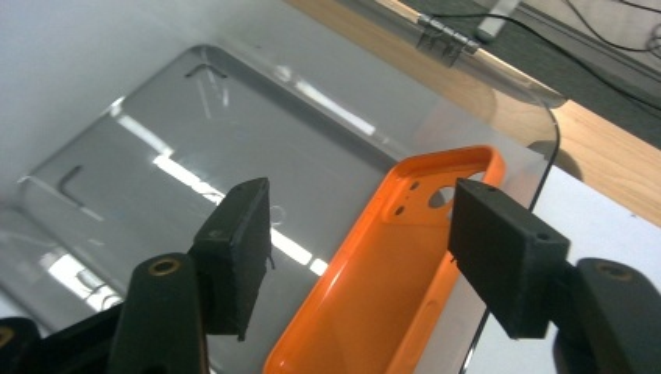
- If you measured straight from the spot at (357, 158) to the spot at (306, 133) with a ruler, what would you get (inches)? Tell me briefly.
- Straight line: 1.6 inches.
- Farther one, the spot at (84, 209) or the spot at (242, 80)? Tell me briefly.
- I'd go with the spot at (242, 80).
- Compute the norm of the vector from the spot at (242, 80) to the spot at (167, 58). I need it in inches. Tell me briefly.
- My estimate is 2.3 inches.
